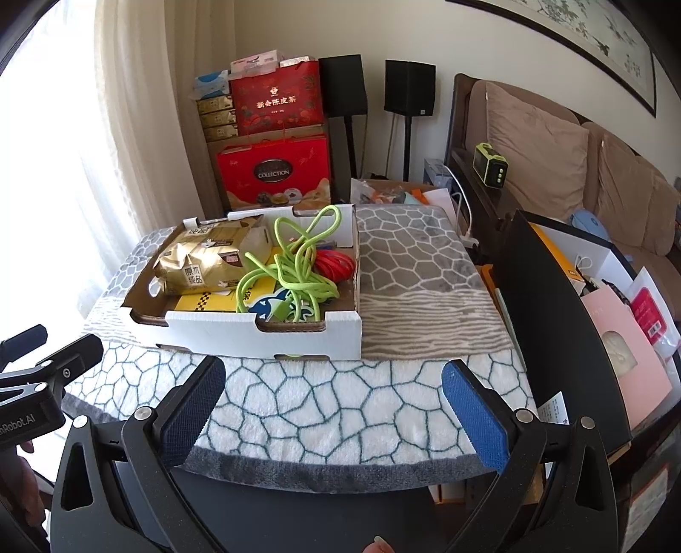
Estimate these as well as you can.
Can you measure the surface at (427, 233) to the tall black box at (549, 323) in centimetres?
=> The vector from the surface at (427, 233) to the tall black box at (549, 323) has a length of 22.3 cm.
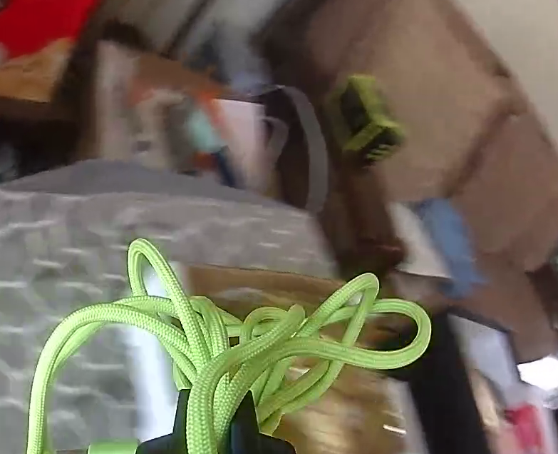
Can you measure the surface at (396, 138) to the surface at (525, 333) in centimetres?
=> The vector from the surface at (396, 138) to the surface at (525, 333) has a length of 132.3 cm.
